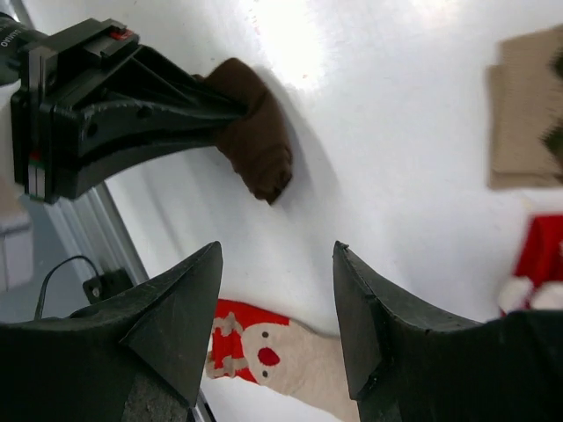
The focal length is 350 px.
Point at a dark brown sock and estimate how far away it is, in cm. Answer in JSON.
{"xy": [255, 142], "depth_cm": 22.2}
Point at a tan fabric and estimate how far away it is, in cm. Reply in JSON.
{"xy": [524, 85], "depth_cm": 18.3}
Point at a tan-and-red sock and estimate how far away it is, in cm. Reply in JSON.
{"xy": [262, 347], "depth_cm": 30.9}
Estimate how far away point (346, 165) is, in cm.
24.8
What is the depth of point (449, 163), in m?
0.221
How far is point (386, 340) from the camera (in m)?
0.066
